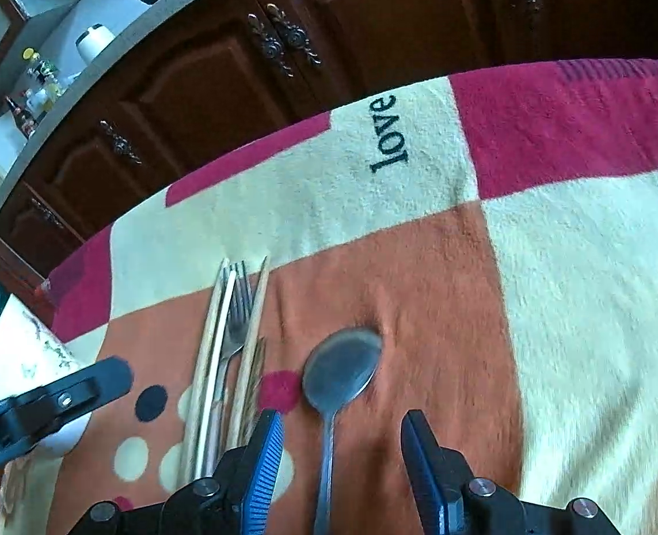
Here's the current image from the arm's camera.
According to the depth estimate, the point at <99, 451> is 7.8 inches from the camera.
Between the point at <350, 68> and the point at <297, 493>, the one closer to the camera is the point at <297, 493>.
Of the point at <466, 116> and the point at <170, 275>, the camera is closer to the point at <466, 116>.
